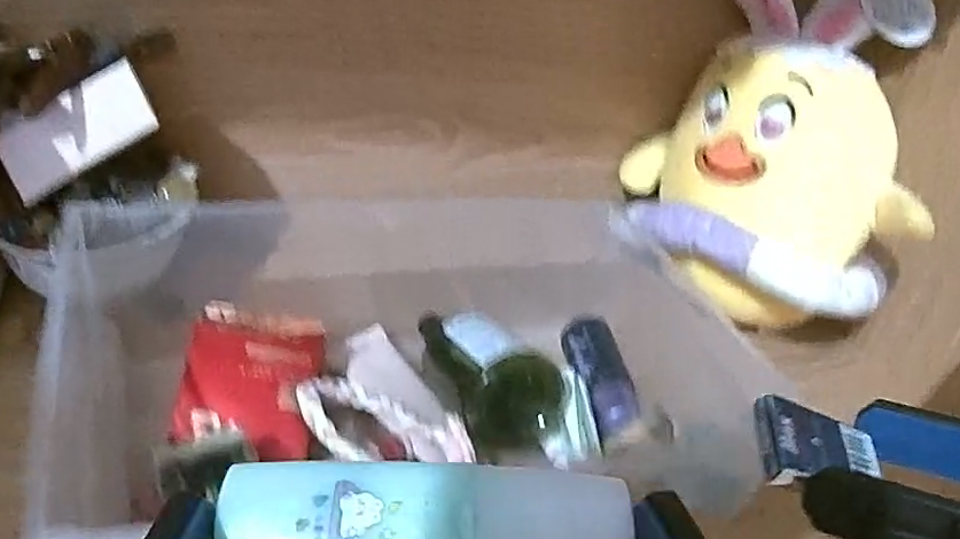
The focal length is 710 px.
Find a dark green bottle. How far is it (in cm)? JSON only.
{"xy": [513, 391], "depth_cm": 26.5}
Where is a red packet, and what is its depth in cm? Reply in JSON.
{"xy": [244, 365], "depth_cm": 27.5}
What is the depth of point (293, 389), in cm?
27.4
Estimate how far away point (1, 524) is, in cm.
22.3
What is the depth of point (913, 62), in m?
0.352
